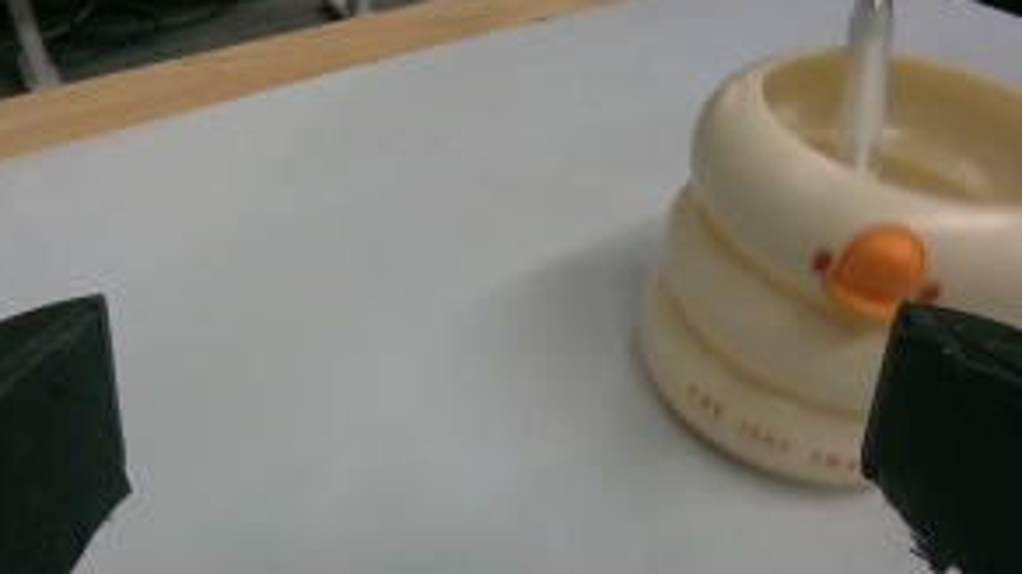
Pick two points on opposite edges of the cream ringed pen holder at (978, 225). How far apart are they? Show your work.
True size ~ 12.6 cm
Opposite edges: (664, 391), (1015, 91)
Size in the image = sqrt((1015 - 664)**2 + (391 - 91)**2) = 462 px
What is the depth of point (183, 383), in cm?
24.6
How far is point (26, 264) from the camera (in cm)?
28.6
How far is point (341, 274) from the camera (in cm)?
28.8
